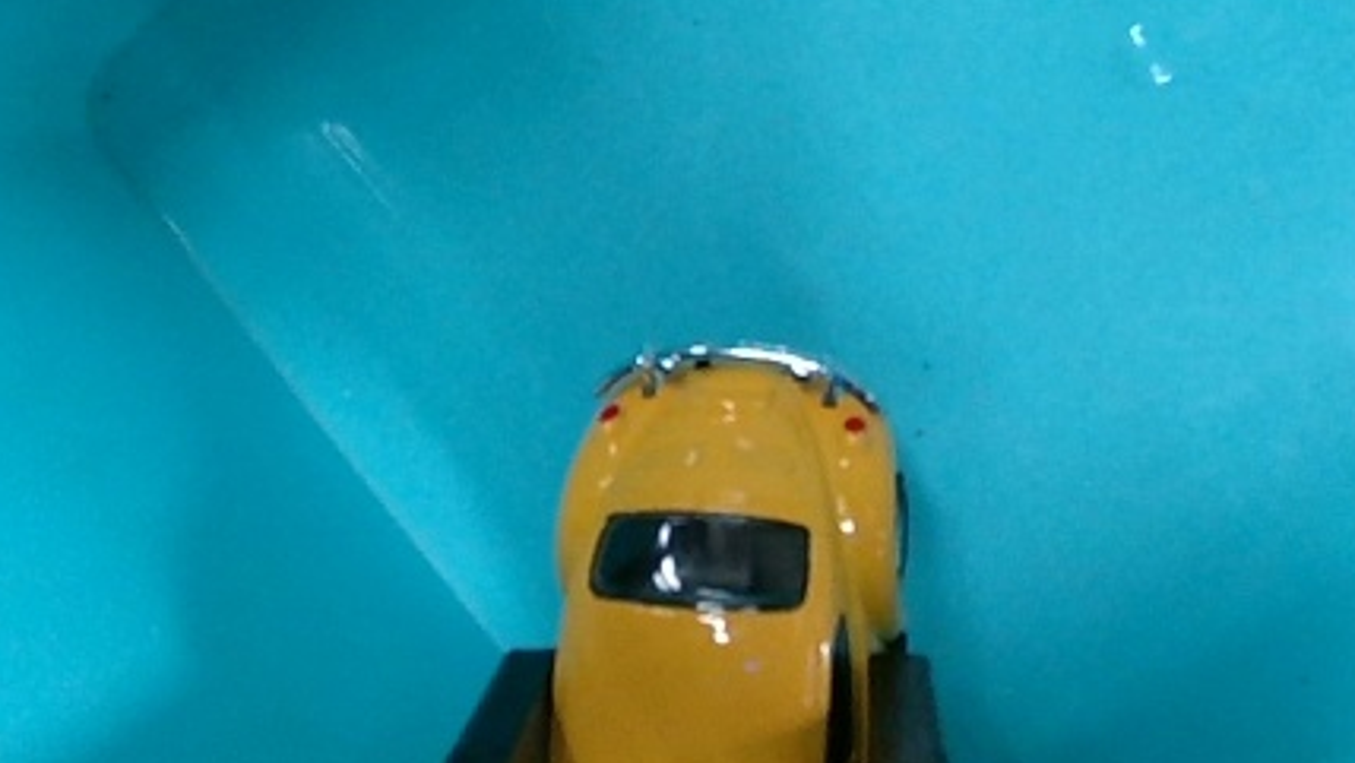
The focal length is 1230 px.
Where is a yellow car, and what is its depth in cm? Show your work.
Pixel: (736, 504)
Opposite edges: (557, 688), (867, 697)
Span in the image = sqrt((867 - 557)**2 + (697 - 688)**2) = 310 px
Physical span ~ 3.6 cm
Distance = focal length * physical span / span in the image = 1230 * 3.6 / 310 = 14.3 cm
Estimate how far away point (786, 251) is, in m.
0.198
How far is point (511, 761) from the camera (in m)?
0.132
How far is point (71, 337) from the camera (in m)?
0.184
